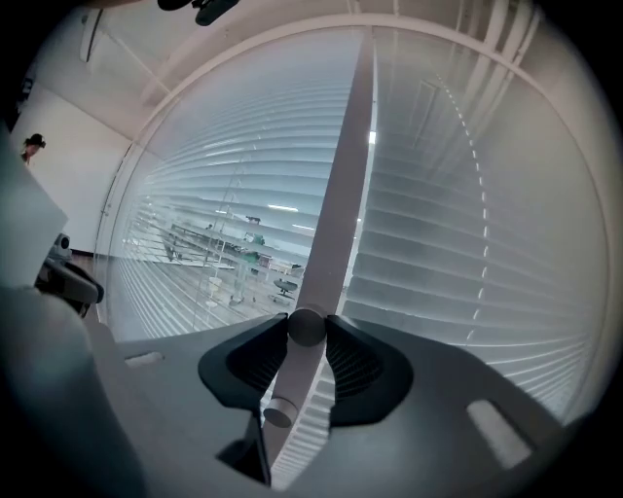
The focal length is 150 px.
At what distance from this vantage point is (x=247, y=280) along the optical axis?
181 mm

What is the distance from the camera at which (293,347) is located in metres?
0.10

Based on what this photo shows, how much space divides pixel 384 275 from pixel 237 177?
25.6 centimetres

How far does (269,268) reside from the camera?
0.578ft

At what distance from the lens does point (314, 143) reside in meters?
0.19

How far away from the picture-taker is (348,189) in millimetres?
111

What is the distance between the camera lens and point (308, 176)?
0.18m

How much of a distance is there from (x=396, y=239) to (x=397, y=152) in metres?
0.11

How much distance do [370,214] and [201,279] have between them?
26.2 cm

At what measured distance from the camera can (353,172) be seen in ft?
0.37

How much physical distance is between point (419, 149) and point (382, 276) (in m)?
0.17

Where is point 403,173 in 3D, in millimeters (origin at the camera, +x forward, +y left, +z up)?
(143, -106, 83)

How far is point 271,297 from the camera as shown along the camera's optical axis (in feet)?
0.55

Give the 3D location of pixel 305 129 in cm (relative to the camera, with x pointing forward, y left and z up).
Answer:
(19.9, 0.9, 18.3)

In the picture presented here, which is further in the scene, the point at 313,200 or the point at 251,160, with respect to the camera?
the point at 251,160

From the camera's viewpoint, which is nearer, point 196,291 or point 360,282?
point 360,282

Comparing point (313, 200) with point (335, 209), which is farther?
point (313, 200)

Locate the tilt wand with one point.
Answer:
[293,374]
